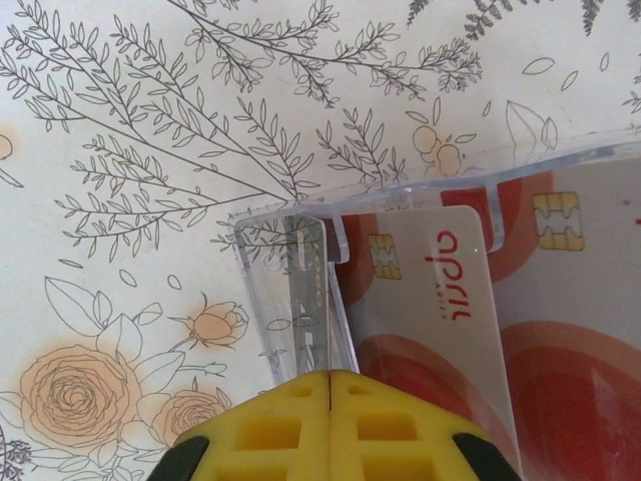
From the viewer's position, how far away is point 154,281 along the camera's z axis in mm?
136

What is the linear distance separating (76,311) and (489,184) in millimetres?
136

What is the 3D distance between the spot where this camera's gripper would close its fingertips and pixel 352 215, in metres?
0.043

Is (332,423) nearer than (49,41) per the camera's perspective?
Yes

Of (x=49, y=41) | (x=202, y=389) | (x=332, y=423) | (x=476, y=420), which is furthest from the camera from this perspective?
(x=202, y=389)

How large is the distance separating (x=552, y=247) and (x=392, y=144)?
7.5 cm

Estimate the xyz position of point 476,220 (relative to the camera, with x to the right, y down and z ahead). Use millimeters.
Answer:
(28, -4, 72)

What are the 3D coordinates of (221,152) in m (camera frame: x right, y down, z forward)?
(-0.034, -0.029, 0.132)

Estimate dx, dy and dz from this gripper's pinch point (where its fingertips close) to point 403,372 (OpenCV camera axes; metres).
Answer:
(0.020, -0.001, 0.009)

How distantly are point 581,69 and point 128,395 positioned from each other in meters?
0.205

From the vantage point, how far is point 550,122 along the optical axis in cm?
14.5

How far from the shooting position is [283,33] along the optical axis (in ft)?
0.422

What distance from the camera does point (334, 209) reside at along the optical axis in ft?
0.325

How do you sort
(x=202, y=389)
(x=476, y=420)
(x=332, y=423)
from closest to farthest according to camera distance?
(x=332, y=423)
(x=476, y=420)
(x=202, y=389)

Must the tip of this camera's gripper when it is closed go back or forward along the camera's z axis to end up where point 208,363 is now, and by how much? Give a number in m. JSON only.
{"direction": "forward", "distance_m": 0.049}

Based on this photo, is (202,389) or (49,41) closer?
(49,41)

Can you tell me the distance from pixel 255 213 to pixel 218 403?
0.237 ft

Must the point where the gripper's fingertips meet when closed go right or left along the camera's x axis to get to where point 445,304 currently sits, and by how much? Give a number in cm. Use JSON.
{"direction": "right", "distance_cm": 2.5}

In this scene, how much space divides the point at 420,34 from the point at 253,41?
0.187 feet

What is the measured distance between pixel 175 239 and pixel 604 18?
0.570 ft

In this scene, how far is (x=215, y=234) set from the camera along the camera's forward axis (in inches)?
5.35

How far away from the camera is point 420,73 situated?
136mm

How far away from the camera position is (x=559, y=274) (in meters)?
0.076

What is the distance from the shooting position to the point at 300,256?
0.128 metres

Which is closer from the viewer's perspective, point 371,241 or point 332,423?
point 332,423

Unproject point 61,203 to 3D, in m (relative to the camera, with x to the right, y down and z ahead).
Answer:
(-0.087, -0.012, 0.128)

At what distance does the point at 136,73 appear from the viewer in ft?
0.410
